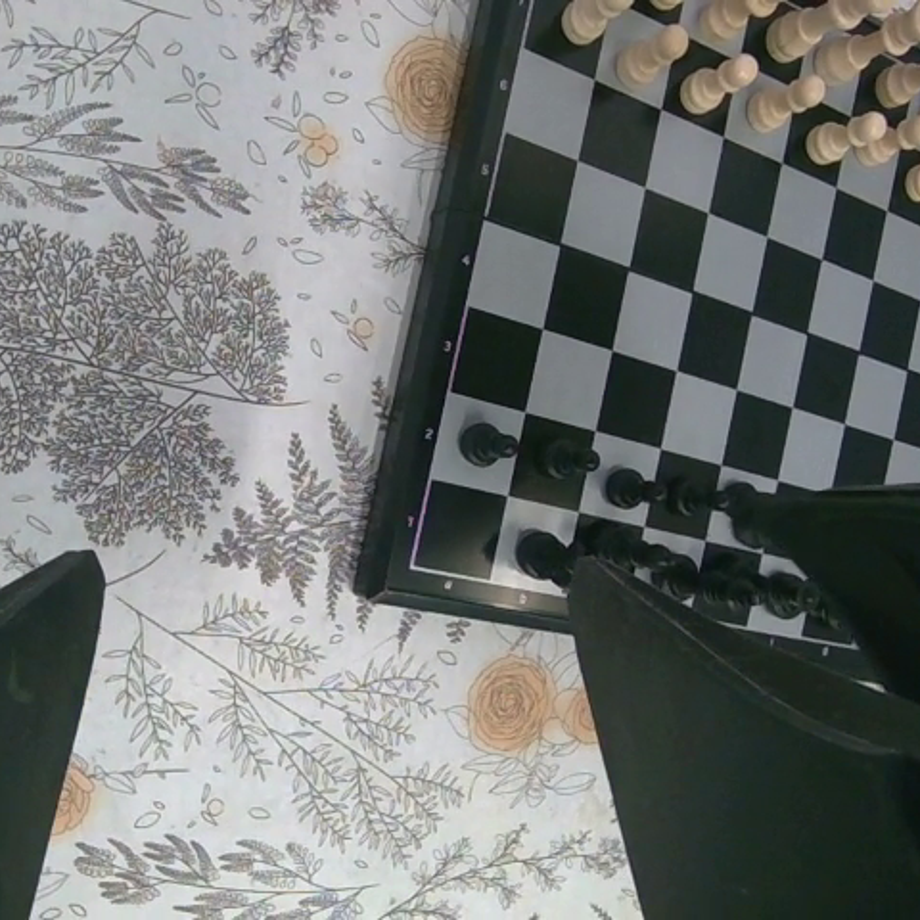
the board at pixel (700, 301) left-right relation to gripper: Right
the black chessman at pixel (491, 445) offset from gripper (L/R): 5.1 cm to the right
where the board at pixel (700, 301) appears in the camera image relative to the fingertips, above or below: Above
